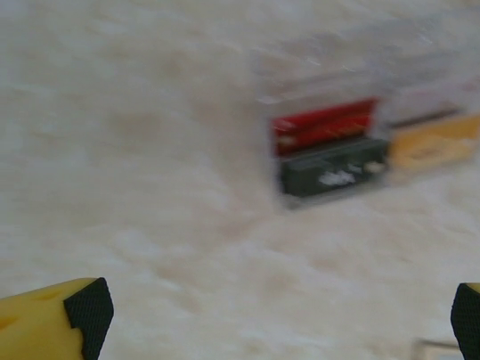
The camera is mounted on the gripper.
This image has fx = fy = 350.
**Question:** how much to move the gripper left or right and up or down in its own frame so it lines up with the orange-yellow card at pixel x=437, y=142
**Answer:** right: 13.0 cm, then down: 3.4 cm

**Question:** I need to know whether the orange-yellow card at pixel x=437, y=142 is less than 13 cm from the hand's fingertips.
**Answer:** no

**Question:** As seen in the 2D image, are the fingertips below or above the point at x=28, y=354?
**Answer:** above

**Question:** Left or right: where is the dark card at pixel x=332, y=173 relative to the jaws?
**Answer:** right

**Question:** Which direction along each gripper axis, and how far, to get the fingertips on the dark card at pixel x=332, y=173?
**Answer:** right: 4.0 cm, then down: 5.3 cm, then forward: 18.2 cm

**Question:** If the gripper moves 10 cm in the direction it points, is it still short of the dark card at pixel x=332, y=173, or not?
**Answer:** yes

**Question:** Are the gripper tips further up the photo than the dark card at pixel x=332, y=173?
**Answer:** no

